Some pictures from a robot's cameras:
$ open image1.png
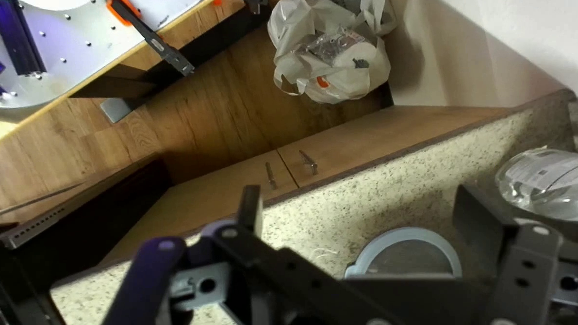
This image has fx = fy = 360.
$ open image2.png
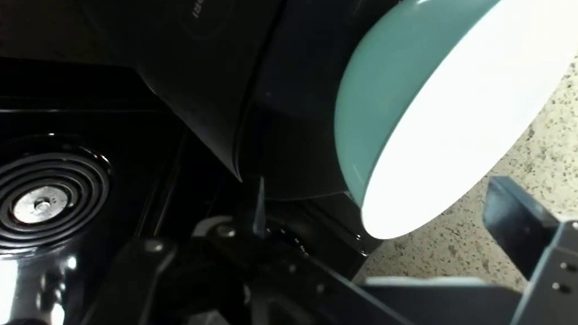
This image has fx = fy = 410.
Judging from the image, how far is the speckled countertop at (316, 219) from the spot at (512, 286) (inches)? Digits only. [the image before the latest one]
18.7
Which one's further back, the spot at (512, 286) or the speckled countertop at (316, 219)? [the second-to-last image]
speckled countertop at (316, 219)
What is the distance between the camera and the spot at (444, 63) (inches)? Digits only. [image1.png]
36.2
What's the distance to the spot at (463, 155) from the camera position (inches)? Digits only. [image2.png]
11.9
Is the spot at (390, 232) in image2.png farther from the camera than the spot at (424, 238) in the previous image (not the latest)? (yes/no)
No
